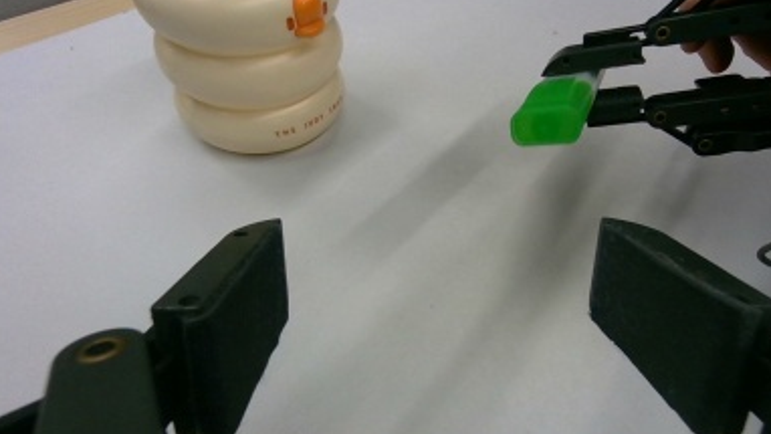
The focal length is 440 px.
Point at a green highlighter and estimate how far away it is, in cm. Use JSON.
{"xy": [545, 124], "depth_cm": 15.9}
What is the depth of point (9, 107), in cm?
28.1
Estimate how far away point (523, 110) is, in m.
0.163
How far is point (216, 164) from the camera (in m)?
0.261
